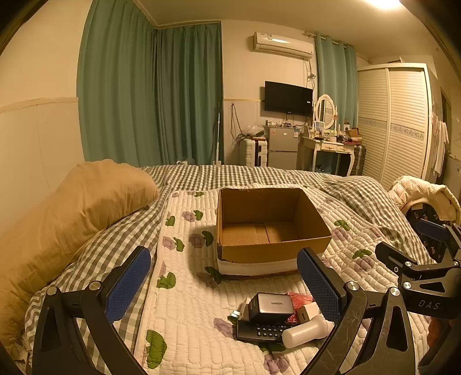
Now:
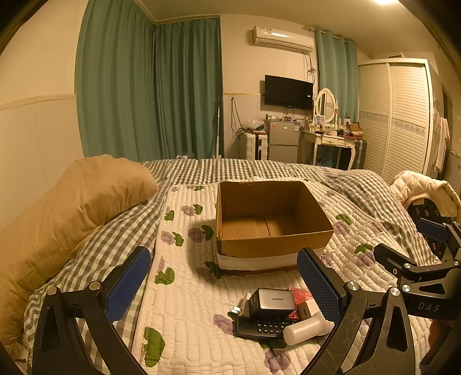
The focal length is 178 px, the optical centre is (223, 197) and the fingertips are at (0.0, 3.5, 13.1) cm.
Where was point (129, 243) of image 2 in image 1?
[131, 247]
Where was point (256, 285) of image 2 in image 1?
[256, 290]
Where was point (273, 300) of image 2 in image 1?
[272, 304]
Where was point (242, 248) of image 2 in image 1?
[242, 253]
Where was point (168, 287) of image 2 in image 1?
[170, 291]
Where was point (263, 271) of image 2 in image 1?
[263, 276]
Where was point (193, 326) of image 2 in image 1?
[194, 329]
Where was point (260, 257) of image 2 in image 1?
[259, 262]
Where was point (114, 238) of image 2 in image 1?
[116, 243]
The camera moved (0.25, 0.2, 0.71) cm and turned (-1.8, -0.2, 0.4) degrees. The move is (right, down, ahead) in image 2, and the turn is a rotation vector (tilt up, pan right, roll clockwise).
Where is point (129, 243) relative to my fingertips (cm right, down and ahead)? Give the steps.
Match in image 1: (131, 247)
Lens distortion: too large to triangulate
Depth ≈ 27.4 cm
Right of the camera ≈ -16.5 cm
Down from the camera ≈ 8.0 cm
From the fingertips = (right, down, depth) - fingertips = (-16.5, 8.0, 27.4) - (0.0, 3.5, 13.1) = (-16.5, 4.5, 14.3) cm
Between the fingers? no
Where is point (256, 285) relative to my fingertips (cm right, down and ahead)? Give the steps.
Match in image 1: (256, 290)
Lens distortion: too large to triangulate
Depth ≈ 31.3 cm
Right of the camera ≈ 6.6 cm
Down from the camera ≈ 17.3 cm
From the fingertips = (right, down, depth) - fingertips = (6.6, 17.3, 31.3) - (0.0, 3.5, 13.1) = (6.6, 13.8, 18.2) cm
Between the fingers? no
